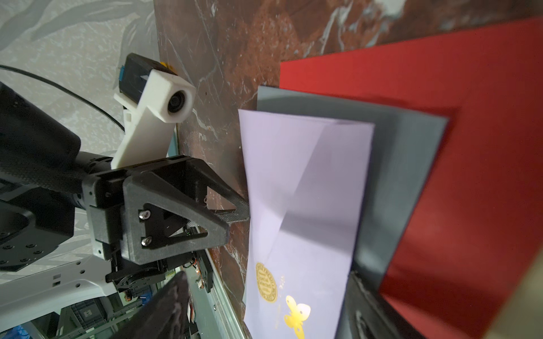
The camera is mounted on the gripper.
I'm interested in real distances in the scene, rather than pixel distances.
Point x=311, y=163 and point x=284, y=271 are 0.083m apart.
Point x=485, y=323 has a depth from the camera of 0.057m.
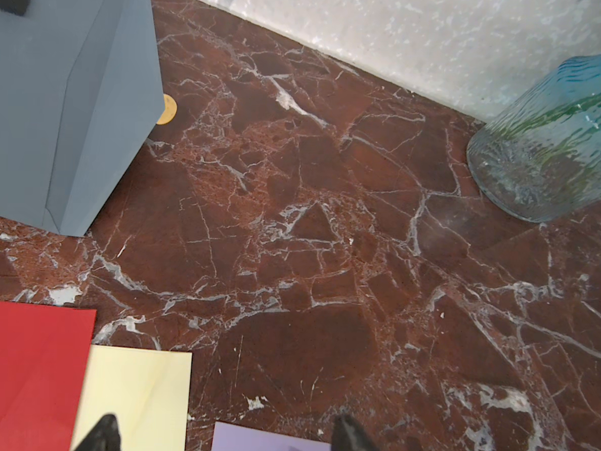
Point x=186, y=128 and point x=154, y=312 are 0.172m apart.
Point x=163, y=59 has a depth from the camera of 0.349m.
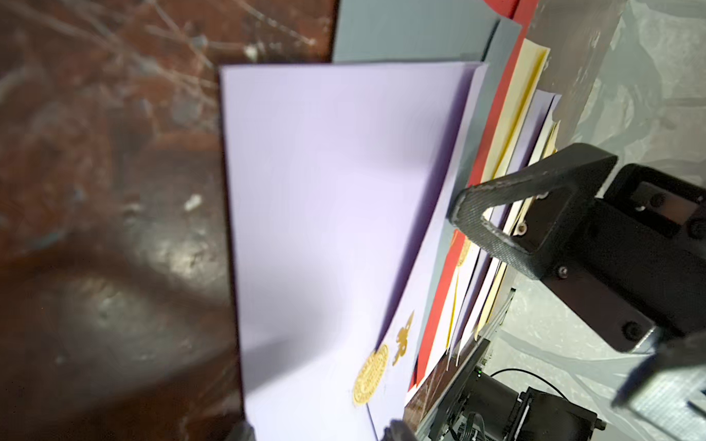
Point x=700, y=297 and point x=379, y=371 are 0.129m apart.
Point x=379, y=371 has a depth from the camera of 0.162m.
